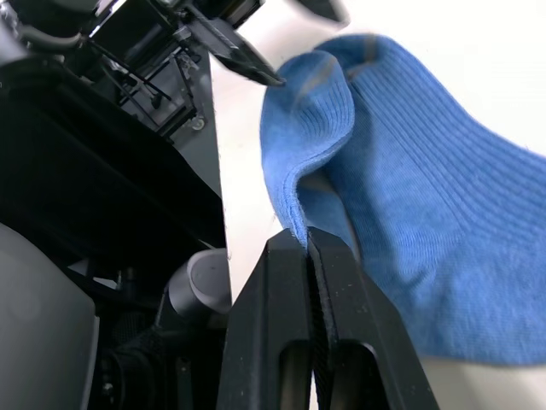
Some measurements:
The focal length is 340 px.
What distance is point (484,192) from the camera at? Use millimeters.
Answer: 137 mm
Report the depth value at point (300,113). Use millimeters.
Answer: 186 mm
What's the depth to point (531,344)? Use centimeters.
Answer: 10.9 cm
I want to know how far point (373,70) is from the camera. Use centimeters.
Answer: 19.8 cm
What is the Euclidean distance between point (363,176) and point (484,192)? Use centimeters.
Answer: 5.2 cm
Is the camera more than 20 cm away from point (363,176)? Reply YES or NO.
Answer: NO
